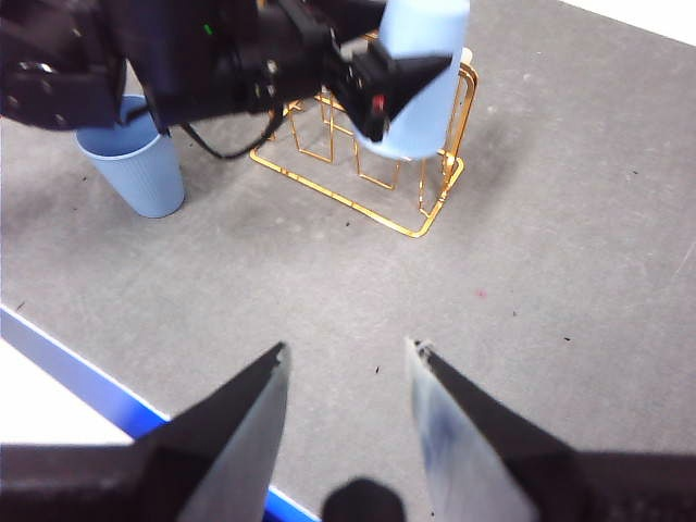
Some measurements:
What is the distance that the fingertips are from the standing cup?

Estimated at 382 mm.

you're the gripper. is the rack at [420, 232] less than 800 mm from your fingertips? (Y/N)

Y.

